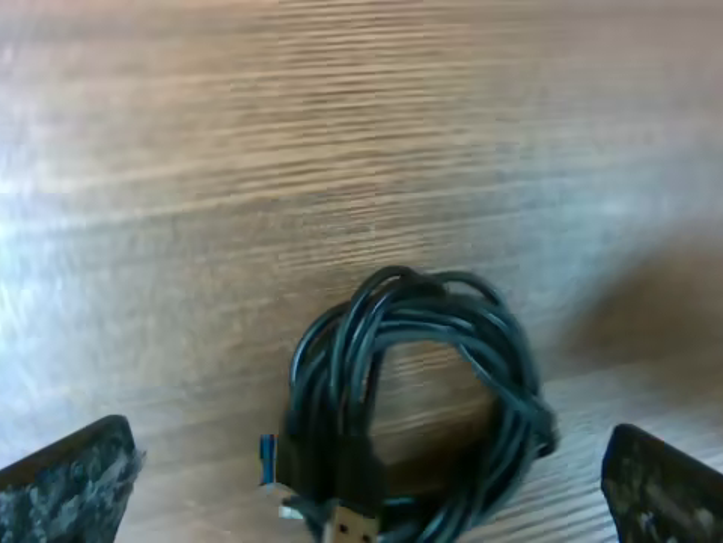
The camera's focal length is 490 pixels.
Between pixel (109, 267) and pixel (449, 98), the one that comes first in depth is pixel (109, 267).
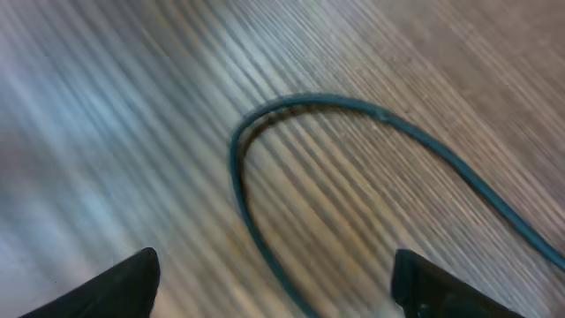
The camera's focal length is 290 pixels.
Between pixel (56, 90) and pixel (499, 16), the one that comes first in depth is pixel (499, 16).
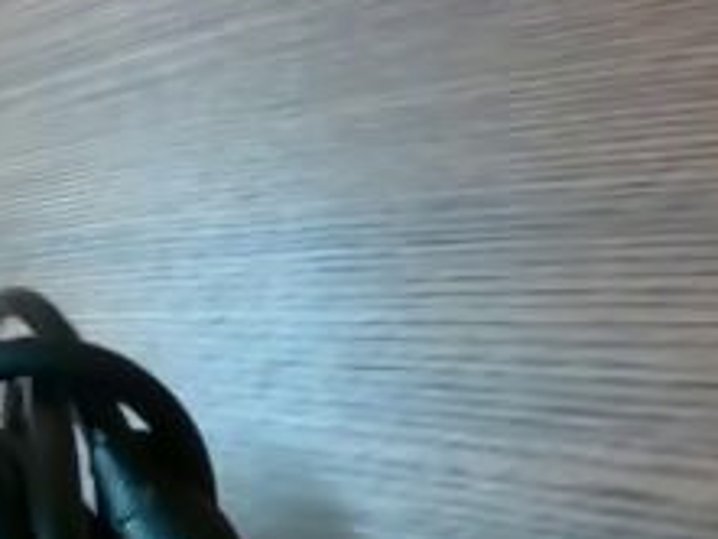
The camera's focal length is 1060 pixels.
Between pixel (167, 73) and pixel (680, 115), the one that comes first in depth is pixel (680, 115).
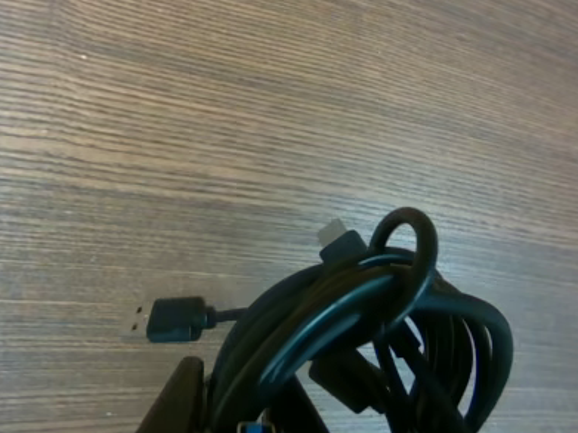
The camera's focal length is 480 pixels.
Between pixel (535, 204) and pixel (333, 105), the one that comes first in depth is pixel (333, 105).
